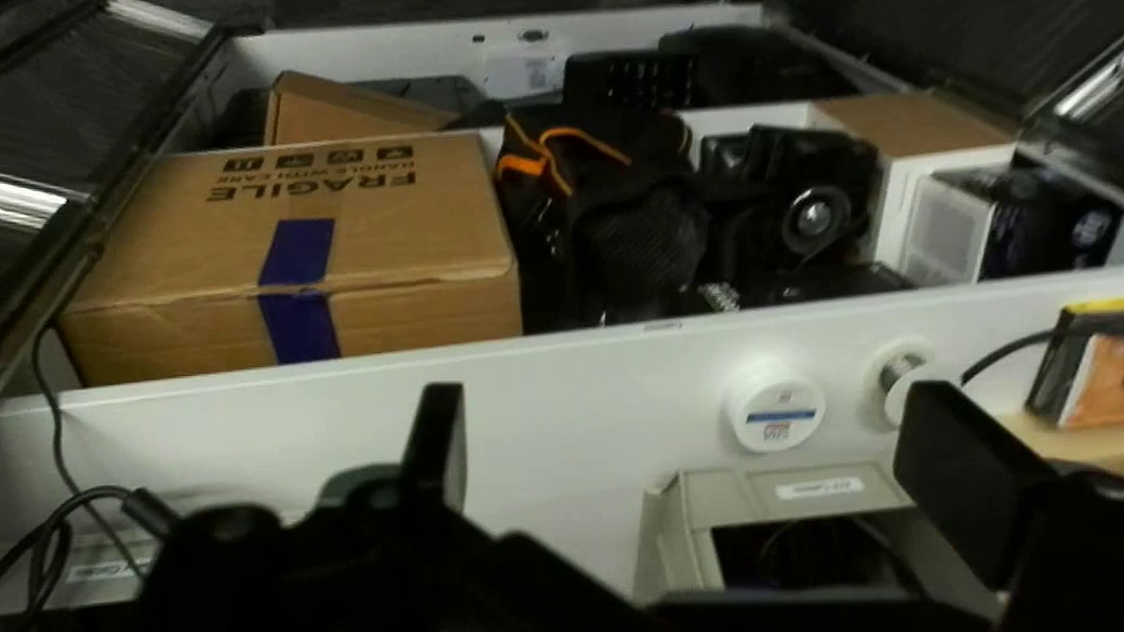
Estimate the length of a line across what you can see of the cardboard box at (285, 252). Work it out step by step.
True size ≈ 31.1 cm
Edges: (88, 275), (504, 228)
Size in the image = √((504 − 88)² + (275 − 228)²) = 419 px
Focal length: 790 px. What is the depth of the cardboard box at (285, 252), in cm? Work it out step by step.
Depth = focal length × true size / size in the image = 790 × 31.1 / 419 = 58.6 cm
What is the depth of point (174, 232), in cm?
63.7
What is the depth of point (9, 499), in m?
0.51
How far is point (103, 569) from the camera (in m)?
0.49
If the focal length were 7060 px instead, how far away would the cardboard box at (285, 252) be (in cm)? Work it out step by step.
Depth = focal length × true size / size in the image = 7060 × 31.1 / 419 = 524.0 cm
